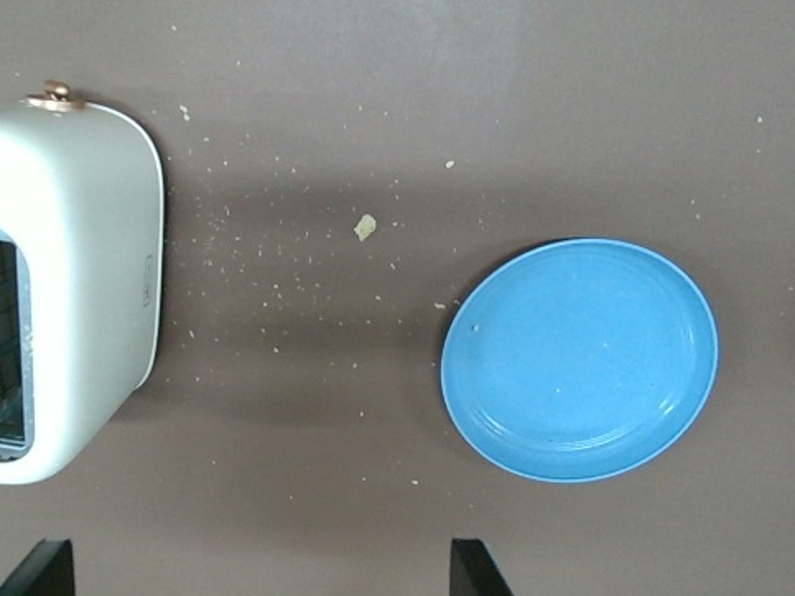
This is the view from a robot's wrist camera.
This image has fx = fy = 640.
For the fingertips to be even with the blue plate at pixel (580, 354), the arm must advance 0.323 m.
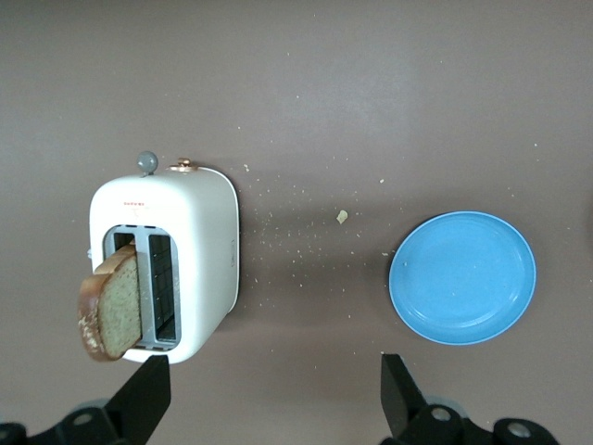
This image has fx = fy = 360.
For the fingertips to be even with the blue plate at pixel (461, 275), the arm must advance 0.349 m.
